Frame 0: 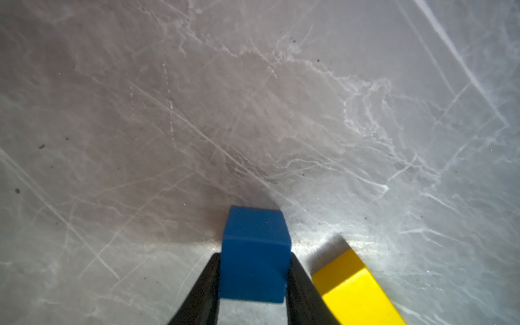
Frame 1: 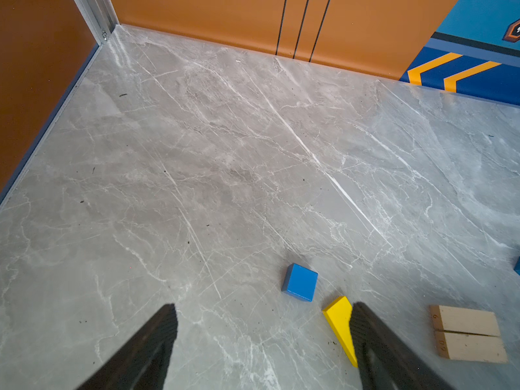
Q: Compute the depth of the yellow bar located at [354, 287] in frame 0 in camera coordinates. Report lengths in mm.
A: 97 mm
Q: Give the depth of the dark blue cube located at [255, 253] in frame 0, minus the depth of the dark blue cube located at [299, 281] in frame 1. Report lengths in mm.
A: -165 mm
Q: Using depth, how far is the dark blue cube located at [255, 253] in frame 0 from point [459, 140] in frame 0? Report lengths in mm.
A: 124 mm
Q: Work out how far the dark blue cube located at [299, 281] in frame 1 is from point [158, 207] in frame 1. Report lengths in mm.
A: 196 mm
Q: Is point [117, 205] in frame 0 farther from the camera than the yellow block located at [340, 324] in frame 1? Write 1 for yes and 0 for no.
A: 0
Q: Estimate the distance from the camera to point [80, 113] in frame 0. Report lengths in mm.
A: 97 mm
